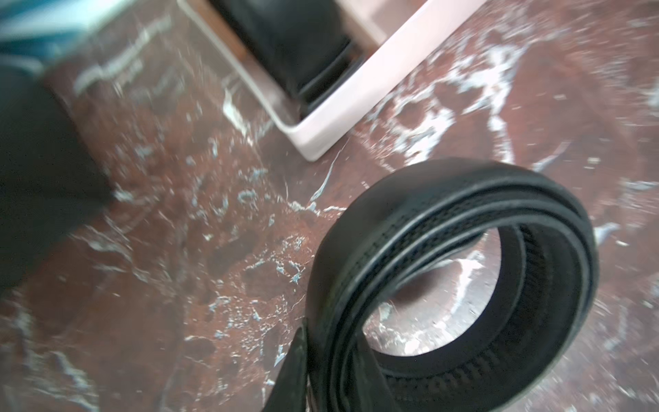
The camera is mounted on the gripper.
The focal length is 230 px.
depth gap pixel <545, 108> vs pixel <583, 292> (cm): 8.3
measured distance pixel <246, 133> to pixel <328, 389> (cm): 19.3
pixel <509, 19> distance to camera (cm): 18.7
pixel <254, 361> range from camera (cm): 19.2
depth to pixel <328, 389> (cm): 6.4
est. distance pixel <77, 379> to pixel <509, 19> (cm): 47.5
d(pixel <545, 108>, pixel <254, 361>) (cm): 30.1
